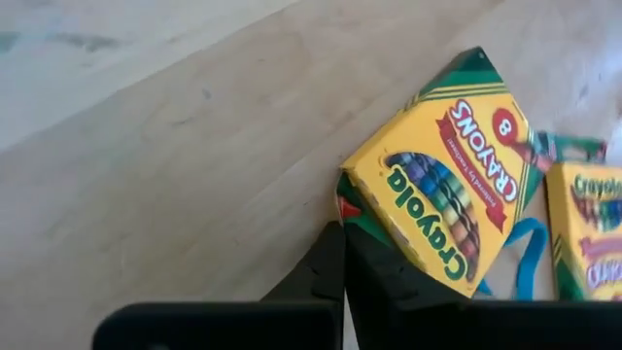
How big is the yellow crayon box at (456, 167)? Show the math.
Actual span ≈ 6.5 cm
Opposite edges: (403, 109), (511, 227)
Span in the image = √((511 - 403)² + (227 - 109)²) = 160 px
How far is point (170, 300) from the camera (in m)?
0.09
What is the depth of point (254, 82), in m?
0.10
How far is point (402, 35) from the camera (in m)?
0.13
